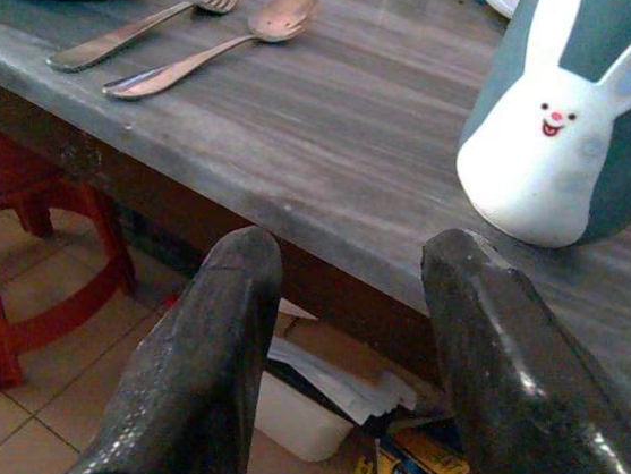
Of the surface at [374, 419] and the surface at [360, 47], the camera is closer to the surface at [360, 47].
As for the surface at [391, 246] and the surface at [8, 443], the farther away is the surface at [8, 443].
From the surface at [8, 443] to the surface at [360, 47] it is 0.82 m.
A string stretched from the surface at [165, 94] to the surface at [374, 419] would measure 0.54 m.
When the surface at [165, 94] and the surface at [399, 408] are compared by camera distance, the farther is the surface at [399, 408].
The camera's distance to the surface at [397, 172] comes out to 0.22 m.
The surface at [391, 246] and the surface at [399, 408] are 0.54 m apart.
